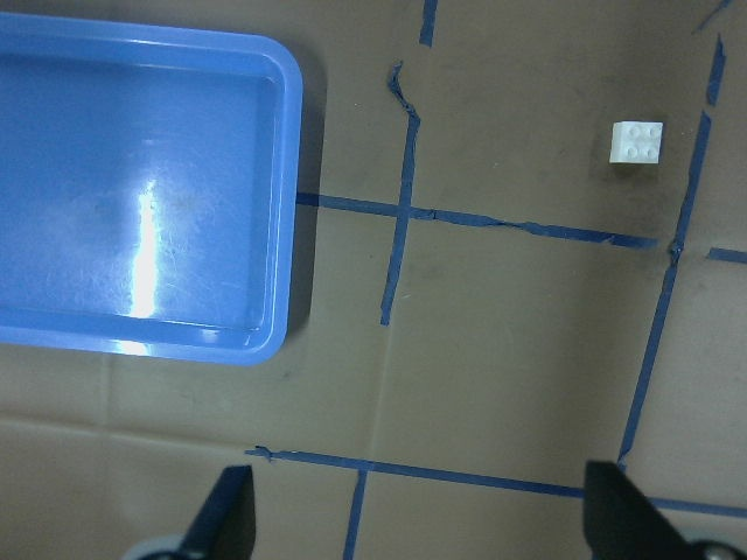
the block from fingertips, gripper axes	Right 19.6 cm, up 14.4 cm, forward 28.5 cm
